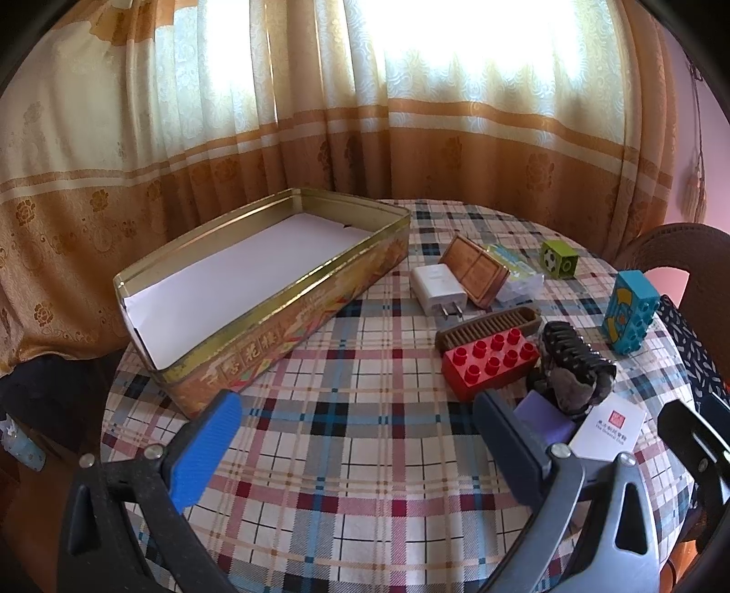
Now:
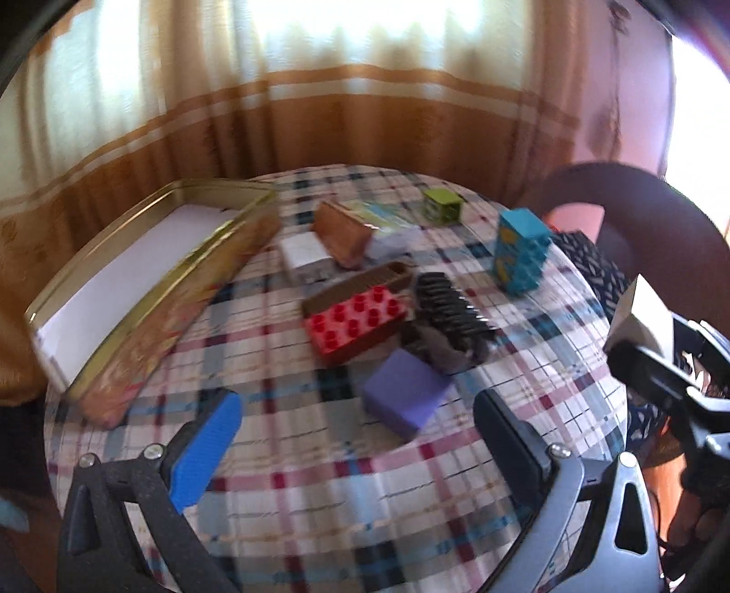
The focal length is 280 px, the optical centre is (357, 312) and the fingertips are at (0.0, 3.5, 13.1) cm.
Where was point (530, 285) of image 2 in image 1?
[634, 346]
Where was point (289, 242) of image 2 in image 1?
[423, 270]
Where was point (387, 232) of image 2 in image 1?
[516, 277]
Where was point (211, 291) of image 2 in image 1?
[339, 304]
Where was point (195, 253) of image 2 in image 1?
[333, 262]
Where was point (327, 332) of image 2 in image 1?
[470, 366]
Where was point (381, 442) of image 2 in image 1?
[503, 480]
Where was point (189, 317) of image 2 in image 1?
[312, 325]
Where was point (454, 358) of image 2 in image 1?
[580, 392]
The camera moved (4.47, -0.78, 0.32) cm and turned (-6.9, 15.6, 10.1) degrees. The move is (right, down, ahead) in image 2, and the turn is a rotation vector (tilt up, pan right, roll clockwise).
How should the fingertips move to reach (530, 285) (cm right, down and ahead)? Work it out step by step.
Same point in image 1: (634, 346)
Lens distortion: too large to triangulate
Depth by eye ≈ 20.9 cm
Right of the camera ≈ 15.1 cm
Down from the camera ≈ -2.3 cm
From the fingertips = (right, down, depth) - fingertips = (15.1, -2.3, 20.9) - (0.0, 3.5, 13.1) = (15.1, -5.8, 7.8) cm
Is that point where the fingertips would close? no
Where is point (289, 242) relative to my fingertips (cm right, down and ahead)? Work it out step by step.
Same point in image 1: (423, 270)
Lens distortion: too large to triangulate
Depth by eye ≈ 24.2 cm
Right of the camera ≈ -6.1 cm
Down from the camera ≈ -6.3 cm
From the fingertips = (right, down, depth) - fingertips = (-6.1, -6.3, 24.2) - (0.0, 3.5, 13.1) = (-6.1, -9.8, 11.1) cm
Is that point where the fingertips would close? no
